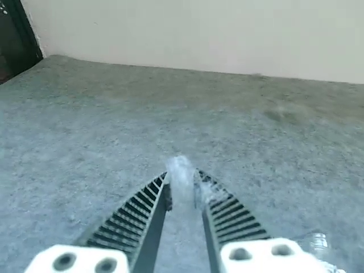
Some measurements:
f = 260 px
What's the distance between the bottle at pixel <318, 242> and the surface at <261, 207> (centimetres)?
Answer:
My estimate is 5.4 centimeters.
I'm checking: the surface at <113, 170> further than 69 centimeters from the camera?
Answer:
no
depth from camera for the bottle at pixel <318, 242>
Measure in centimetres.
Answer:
It's about 22.0 centimeters away.
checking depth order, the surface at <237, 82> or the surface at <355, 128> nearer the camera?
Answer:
Looks like the surface at <355, 128>.
